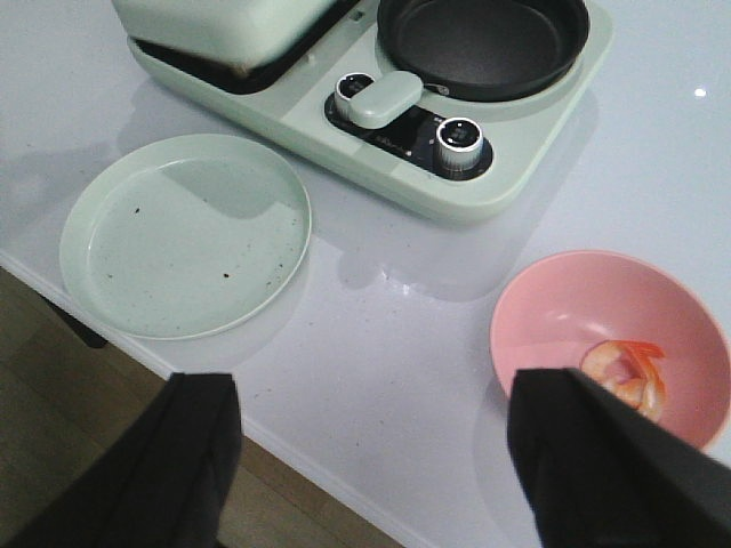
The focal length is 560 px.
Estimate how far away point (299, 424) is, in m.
0.364
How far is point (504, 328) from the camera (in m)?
0.345
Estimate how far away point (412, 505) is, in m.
0.338
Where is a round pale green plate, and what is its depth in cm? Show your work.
Position in the image: (186, 236)
Edge pixels: (59, 252), (311, 221)
Size in the image = sqrt((311 - 59)**2 + (252 - 221)**2) = 254 px
Physical size ~ 18.5 cm
Distance = focal length * physical size / size in the image = 560 * 18.5 / 254 = 40.8 cm
